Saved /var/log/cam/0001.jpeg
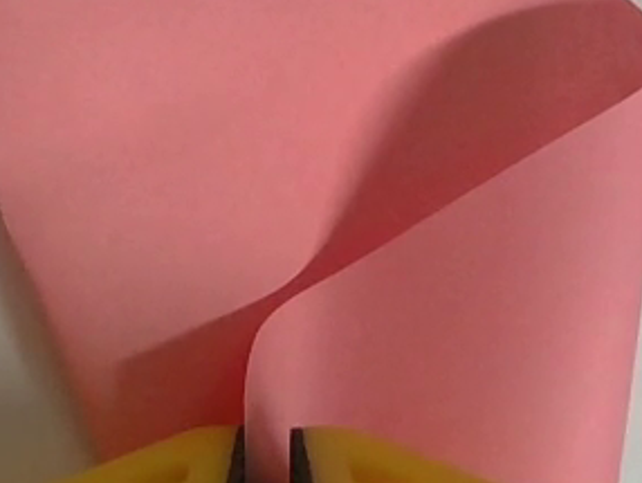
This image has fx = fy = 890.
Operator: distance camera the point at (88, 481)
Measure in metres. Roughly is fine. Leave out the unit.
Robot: 0.08
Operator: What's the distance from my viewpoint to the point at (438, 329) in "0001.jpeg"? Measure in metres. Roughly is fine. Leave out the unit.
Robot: 0.11
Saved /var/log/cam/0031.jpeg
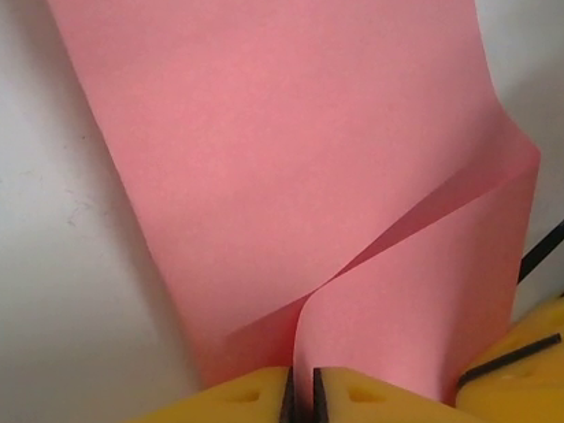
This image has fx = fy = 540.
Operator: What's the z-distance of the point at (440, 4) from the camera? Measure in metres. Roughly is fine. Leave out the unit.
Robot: 0.13
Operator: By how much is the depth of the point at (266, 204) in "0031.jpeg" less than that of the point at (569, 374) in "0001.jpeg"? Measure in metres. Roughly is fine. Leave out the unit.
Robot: 0.02
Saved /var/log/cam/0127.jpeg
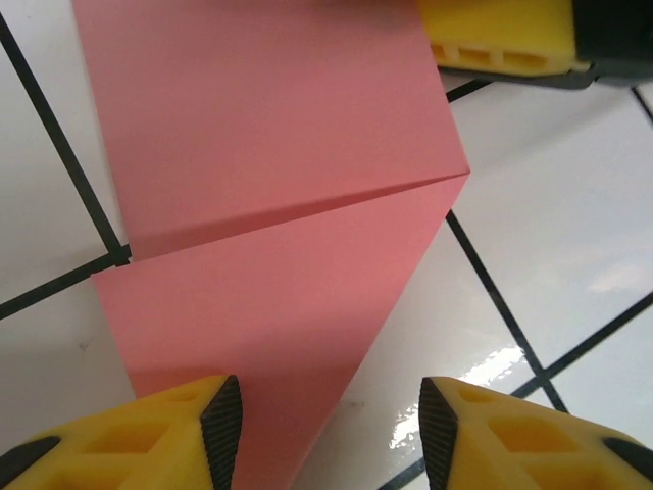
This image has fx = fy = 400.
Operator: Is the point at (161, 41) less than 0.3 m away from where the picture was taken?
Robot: Yes.
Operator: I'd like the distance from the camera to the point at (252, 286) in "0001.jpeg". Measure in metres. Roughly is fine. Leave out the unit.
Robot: 0.10
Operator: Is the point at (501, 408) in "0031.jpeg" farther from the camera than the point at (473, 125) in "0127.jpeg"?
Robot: No.
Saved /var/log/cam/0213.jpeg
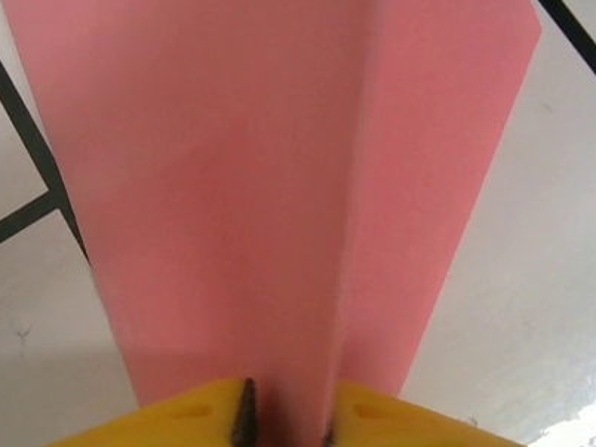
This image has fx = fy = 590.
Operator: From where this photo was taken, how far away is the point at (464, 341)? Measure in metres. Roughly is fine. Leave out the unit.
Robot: 0.11
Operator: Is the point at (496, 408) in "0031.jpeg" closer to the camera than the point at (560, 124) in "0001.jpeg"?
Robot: Yes.
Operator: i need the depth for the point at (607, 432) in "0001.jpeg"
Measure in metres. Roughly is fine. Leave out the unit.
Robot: 0.13
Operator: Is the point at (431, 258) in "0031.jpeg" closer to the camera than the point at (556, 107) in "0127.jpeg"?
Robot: Yes.
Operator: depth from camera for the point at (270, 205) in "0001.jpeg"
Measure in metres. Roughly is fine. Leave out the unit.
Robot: 0.10
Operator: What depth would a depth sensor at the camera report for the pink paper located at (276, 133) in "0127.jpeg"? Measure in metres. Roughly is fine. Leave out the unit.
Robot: 0.13
